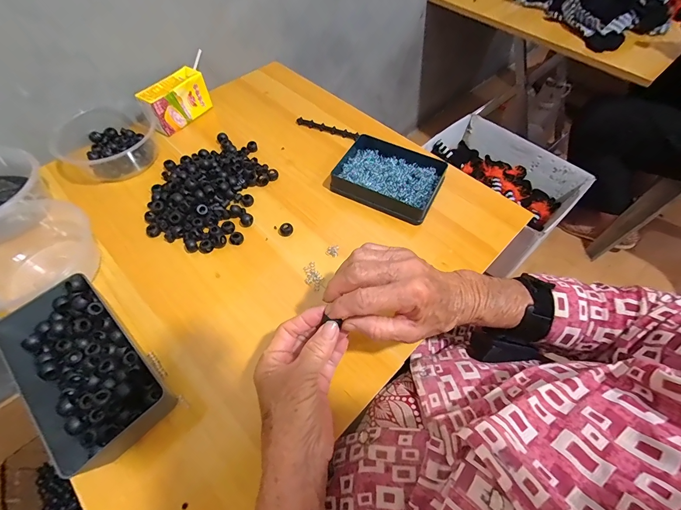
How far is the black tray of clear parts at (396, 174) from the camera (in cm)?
48.2
